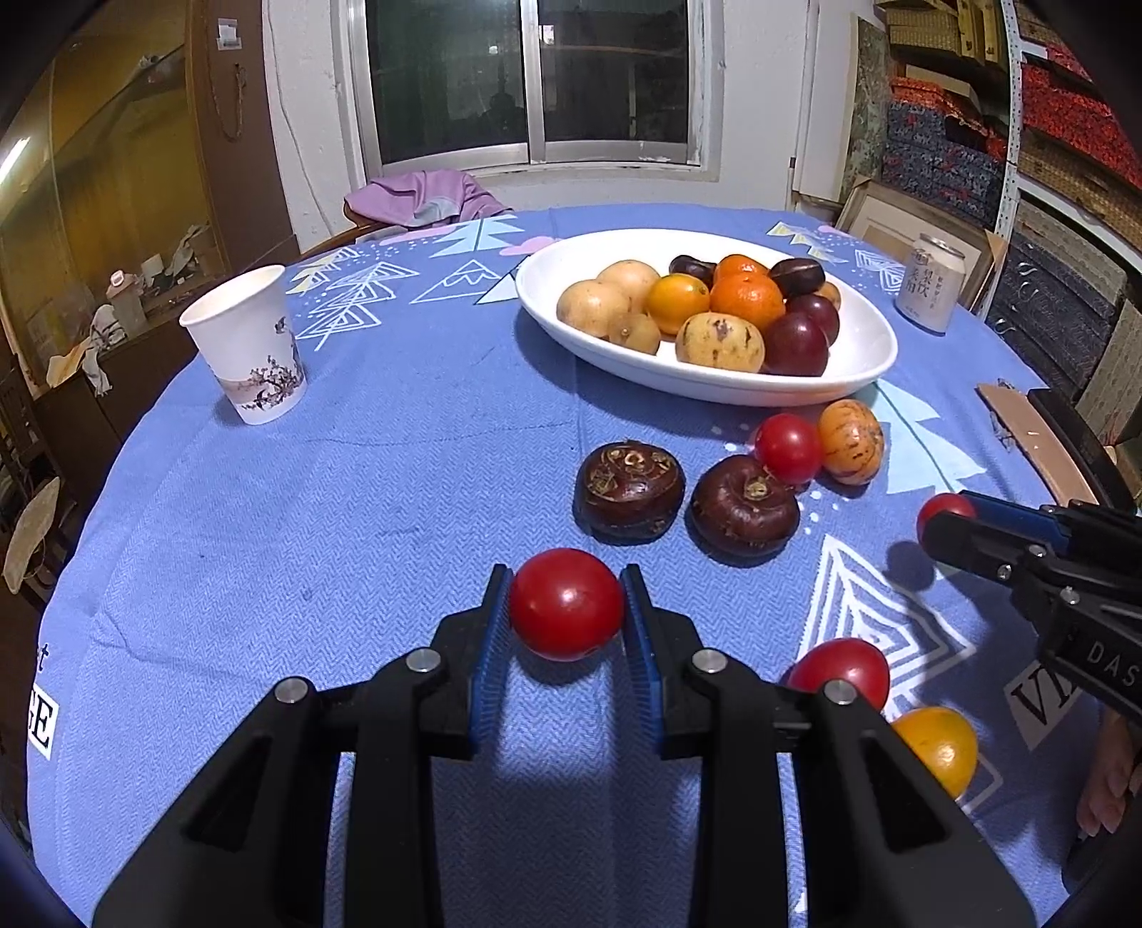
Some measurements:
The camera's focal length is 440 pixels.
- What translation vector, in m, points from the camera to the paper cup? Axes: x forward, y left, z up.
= (0.182, 0.177, 0.078)
